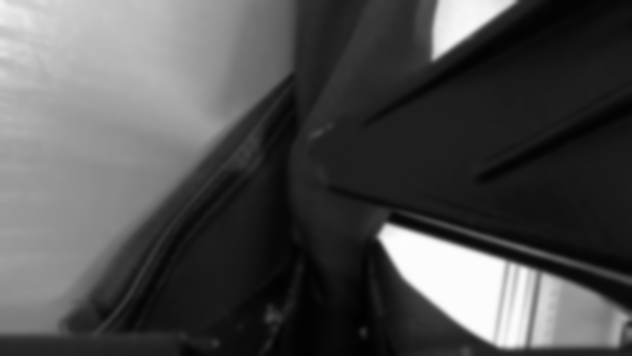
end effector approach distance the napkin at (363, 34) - 0.033 metres
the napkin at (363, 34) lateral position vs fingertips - Right: 0.008 metres
